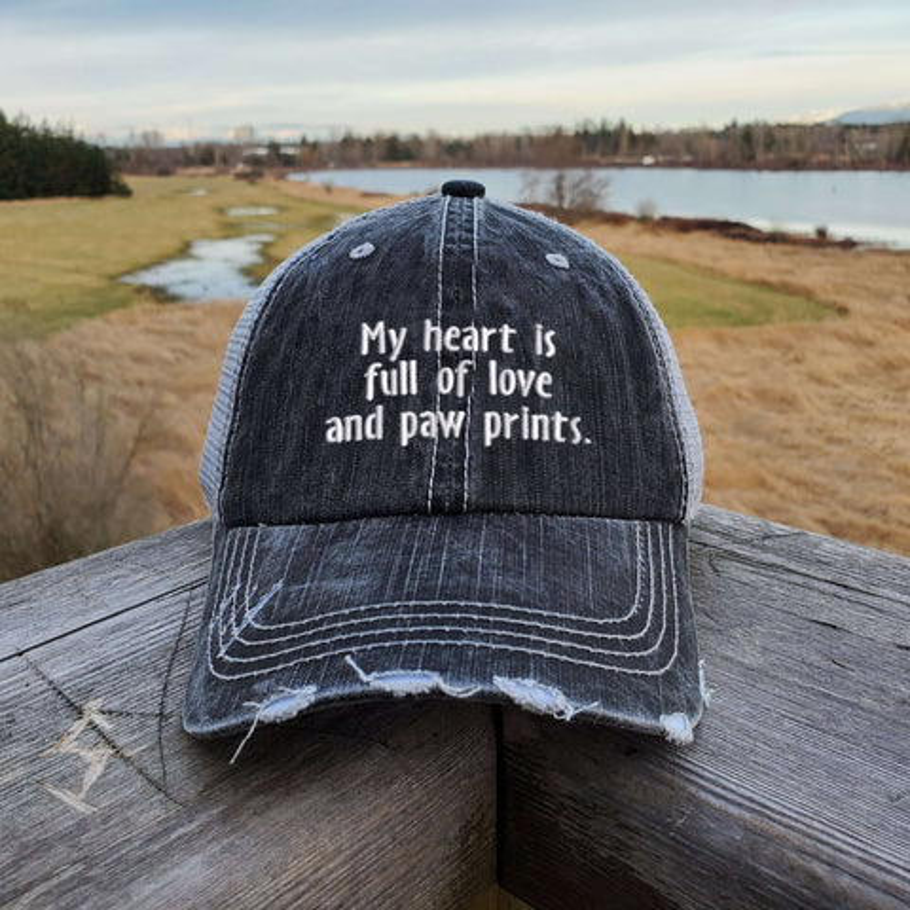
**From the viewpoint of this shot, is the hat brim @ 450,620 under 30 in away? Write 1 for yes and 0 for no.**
1

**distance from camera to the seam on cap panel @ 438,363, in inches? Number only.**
17.7

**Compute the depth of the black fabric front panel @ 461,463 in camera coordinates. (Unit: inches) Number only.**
17.3

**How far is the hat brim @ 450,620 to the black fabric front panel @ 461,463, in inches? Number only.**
2.7

